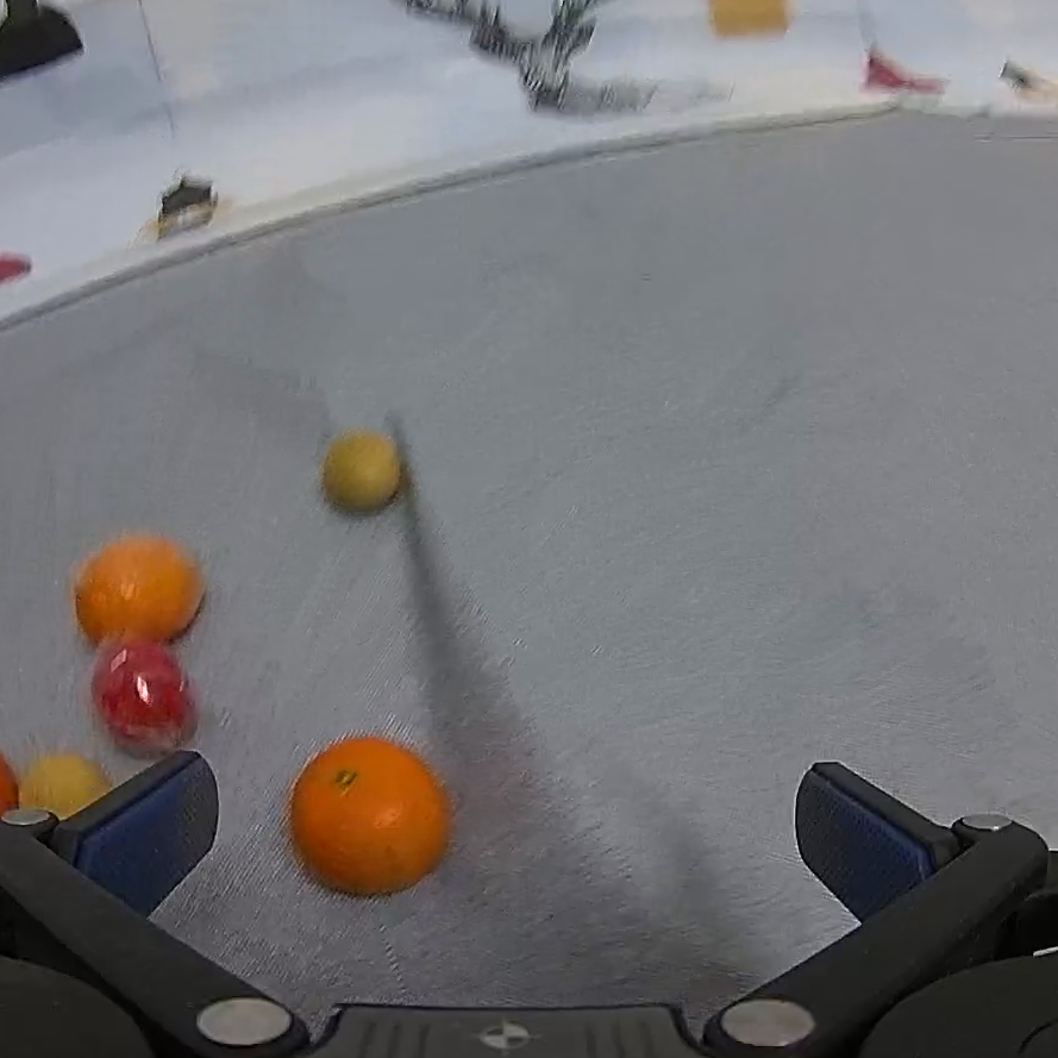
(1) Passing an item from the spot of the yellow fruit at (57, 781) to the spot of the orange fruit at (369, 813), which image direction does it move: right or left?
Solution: Right.
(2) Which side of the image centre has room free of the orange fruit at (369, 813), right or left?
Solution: Right.
